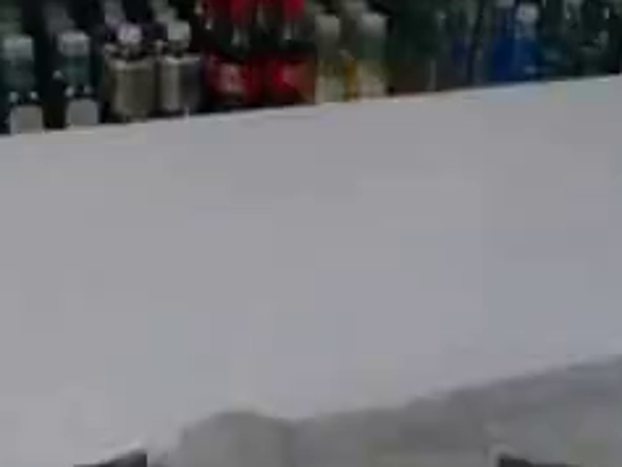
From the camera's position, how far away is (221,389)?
0.255m

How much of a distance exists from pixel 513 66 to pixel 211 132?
3.437 ft

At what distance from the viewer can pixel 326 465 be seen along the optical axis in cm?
23.2

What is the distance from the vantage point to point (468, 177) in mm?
384

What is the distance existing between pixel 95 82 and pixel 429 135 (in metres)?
0.848

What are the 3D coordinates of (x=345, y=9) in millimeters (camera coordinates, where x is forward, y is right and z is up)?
(1305, 49, 333)

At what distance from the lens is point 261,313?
0.288 metres

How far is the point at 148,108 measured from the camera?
3.868ft

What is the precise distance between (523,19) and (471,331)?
1152 mm

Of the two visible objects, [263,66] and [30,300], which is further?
[263,66]

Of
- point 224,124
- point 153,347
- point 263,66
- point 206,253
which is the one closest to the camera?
point 153,347

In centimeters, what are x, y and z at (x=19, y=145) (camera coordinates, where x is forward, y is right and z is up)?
(37.8, -12.9, 3.9)

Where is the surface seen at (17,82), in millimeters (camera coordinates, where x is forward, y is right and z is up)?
(1100, -378, 193)

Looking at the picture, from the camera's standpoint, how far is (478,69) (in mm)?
1239

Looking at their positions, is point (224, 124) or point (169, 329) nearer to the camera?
point (169, 329)

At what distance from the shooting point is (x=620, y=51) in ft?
4.761

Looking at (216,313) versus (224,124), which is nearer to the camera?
(216,313)

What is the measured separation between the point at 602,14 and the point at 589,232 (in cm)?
116.6

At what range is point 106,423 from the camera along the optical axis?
0.782 ft

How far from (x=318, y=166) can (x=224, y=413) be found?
0.162 m

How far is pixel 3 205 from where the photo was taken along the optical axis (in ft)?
1.098

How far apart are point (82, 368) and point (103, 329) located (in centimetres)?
2.0

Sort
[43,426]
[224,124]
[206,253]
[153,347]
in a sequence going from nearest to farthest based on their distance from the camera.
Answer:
[43,426]
[153,347]
[206,253]
[224,124]
